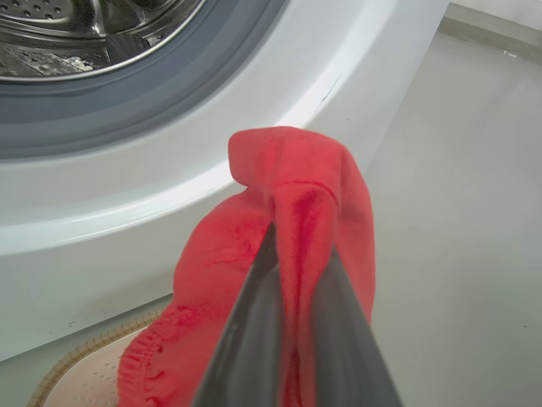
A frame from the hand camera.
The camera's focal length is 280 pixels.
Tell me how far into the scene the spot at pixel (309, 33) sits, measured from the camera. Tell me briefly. Roughly 21.1 cm.
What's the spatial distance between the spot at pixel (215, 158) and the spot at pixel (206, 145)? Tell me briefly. They're about 2.0 cm apart.
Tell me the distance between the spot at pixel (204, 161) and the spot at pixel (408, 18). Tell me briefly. The distance is about 21.8 cm.
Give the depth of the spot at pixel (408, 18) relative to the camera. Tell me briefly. The spot at pixel (408, 18) sits about 20.6 cm away.
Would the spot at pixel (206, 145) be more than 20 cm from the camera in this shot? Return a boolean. True
